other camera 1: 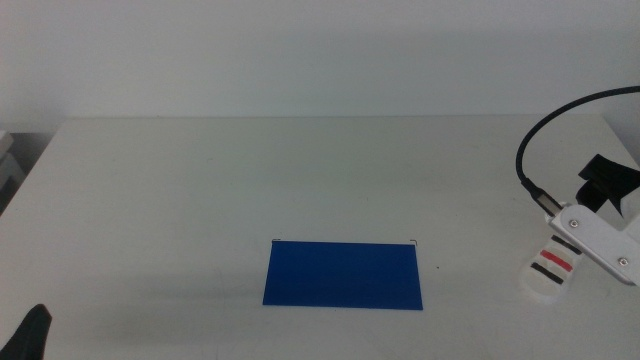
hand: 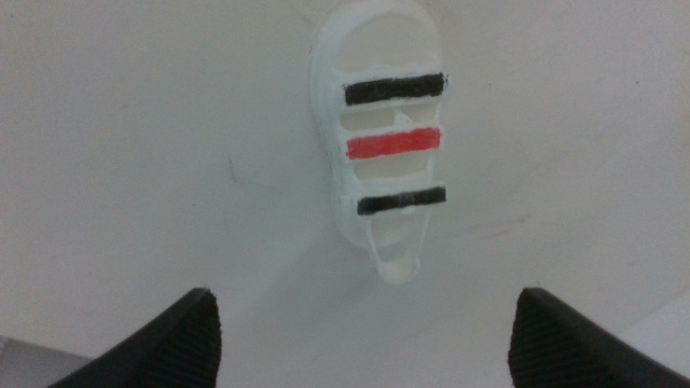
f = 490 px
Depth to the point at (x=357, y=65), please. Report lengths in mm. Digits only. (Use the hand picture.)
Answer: 204
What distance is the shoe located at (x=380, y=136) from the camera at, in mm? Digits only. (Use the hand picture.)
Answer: 190
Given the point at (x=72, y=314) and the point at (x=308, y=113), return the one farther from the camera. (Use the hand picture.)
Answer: point at (x=72, y=314)
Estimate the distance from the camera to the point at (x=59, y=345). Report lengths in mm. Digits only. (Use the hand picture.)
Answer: 273
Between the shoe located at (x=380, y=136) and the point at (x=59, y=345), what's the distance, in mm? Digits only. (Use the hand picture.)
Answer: 219
